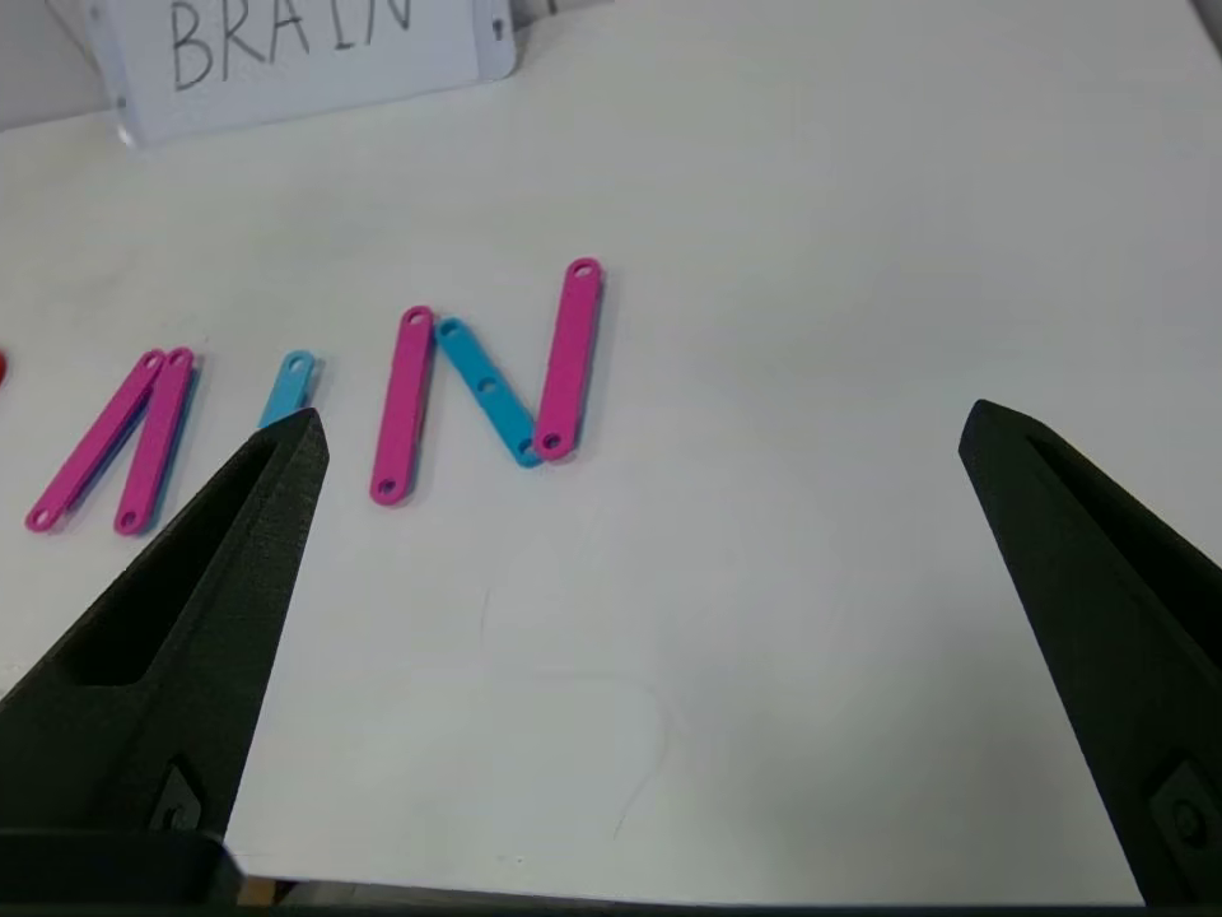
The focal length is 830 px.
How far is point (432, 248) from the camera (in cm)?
51.5
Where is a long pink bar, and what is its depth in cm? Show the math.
Position in the image: (130, 396)
Opposite edges: (35, 532), (160, 352)
Size in the image = sqrt((160 - 35)^2 + (532 - 352)^2) = 219 px
Actual size ≈ 12.8 cm
Depth = focal length * actual size / size in the image = 830 * 12.8 / 219 = 48.5 cm
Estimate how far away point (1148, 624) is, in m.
0.083
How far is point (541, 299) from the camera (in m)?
0.467
